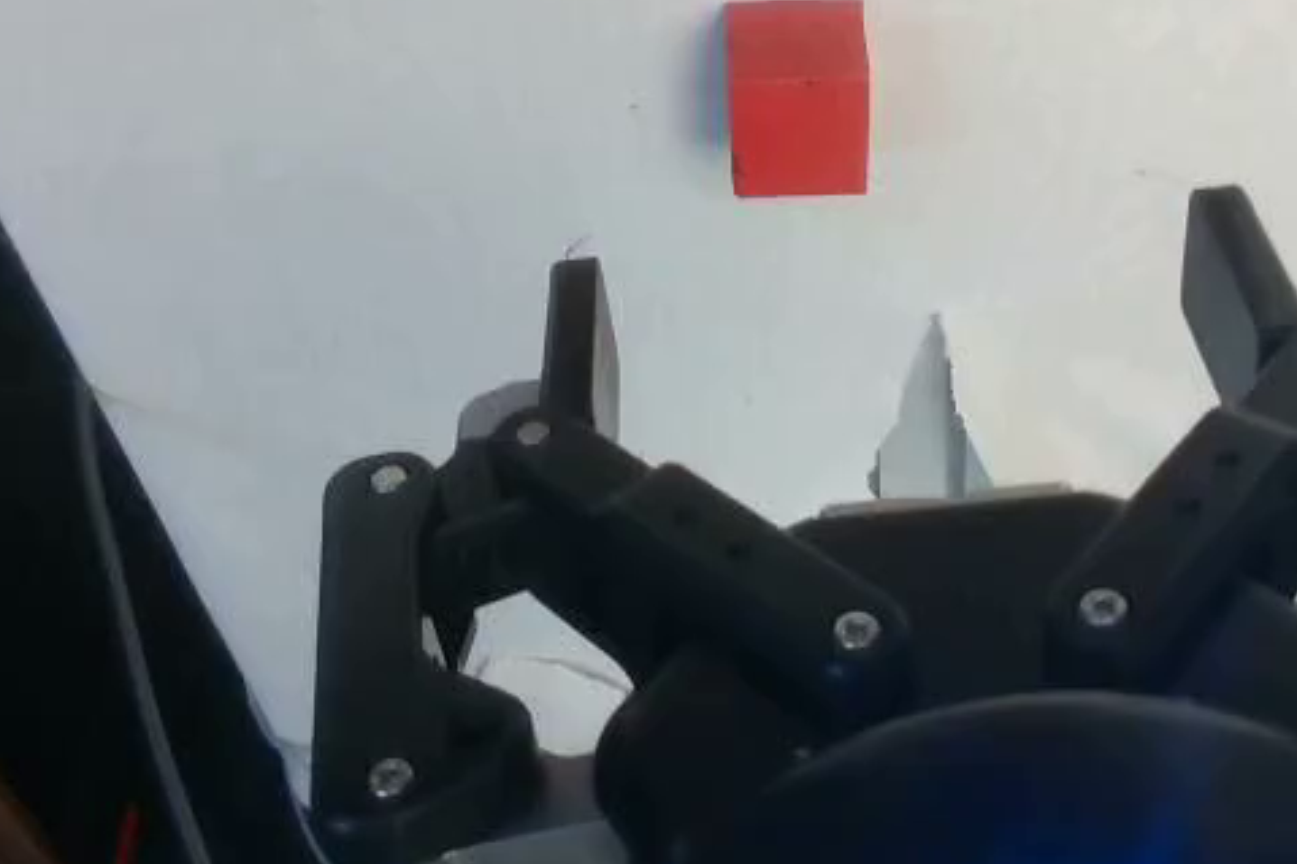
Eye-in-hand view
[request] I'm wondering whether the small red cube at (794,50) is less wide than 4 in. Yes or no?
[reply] yes
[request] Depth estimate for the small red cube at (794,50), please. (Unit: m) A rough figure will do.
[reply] 0.57 m
